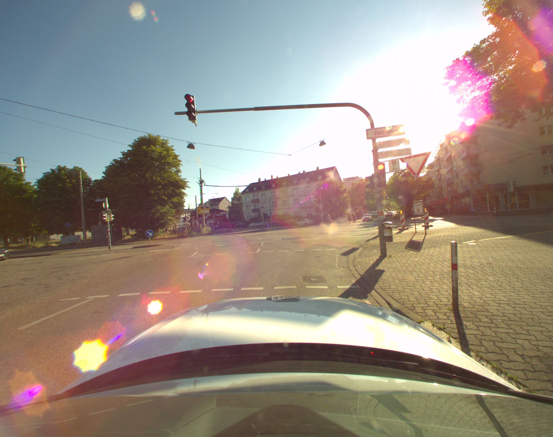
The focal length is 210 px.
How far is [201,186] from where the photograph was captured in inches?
1306

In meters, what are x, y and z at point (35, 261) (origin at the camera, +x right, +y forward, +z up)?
(-15.62, 13.18, -2.78)

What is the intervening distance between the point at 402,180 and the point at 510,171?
556 inches

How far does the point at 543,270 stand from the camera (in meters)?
4.12

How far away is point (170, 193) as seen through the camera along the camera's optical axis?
3154 cm

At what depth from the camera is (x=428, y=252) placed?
668cm

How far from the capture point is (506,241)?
7250 millimetres

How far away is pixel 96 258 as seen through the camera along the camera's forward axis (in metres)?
11.7

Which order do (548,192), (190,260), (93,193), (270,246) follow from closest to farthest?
(190,260), (270,246), (548,192), (93,193)

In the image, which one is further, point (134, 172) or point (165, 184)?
point (165, 184)

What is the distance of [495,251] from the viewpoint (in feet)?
19.8

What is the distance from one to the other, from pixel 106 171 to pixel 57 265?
21.7 meters

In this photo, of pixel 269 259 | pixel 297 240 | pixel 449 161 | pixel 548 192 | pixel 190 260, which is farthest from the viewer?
pixel 449 161

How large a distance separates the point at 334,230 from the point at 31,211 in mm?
48043

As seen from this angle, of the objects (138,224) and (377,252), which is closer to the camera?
(377,252)

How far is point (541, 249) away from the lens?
226 inches

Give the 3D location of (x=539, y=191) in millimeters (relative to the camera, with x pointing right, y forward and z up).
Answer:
(36653, 29324, 3630)

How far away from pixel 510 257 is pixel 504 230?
6517mm

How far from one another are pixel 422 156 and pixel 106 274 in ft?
36.6

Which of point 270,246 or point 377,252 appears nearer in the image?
point 377,252

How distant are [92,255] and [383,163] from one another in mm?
17323

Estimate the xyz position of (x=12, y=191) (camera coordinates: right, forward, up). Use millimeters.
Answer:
(-43354, 33431, 4076)

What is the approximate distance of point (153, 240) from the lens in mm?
29258
